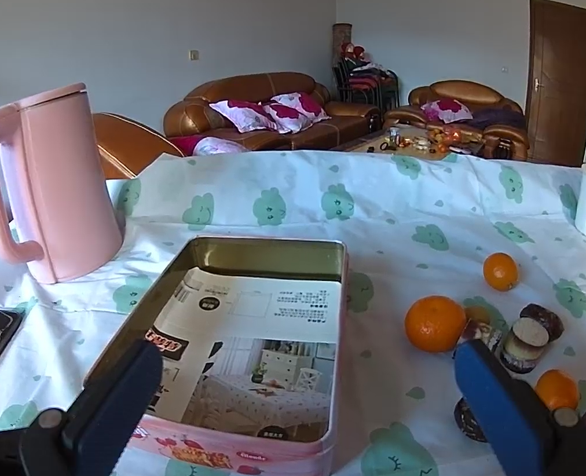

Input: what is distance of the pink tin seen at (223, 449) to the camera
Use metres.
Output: 0.155 meters
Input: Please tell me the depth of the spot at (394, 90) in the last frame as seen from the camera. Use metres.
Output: 4.050 meters
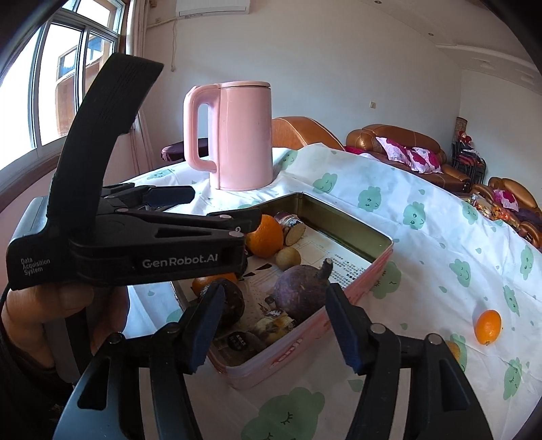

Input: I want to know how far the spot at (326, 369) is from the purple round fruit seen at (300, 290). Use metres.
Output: 0.067 meters
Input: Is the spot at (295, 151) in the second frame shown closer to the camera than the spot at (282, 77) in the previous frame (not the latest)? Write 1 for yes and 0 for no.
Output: 1
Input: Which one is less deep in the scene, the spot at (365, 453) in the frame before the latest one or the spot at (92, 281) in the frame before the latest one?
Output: the spot at (365, 453) in the frame before the latest one
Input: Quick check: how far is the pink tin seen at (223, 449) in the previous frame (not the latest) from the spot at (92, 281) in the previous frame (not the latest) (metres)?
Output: 0.270 meters
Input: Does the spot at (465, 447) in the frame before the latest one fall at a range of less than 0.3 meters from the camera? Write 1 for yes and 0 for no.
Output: 1
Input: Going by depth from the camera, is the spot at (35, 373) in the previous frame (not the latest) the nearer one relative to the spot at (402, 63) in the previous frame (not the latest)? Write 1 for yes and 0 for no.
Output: 1
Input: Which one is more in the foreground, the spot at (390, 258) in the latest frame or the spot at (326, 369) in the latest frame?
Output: the spot at (326, 369) in the latest frame
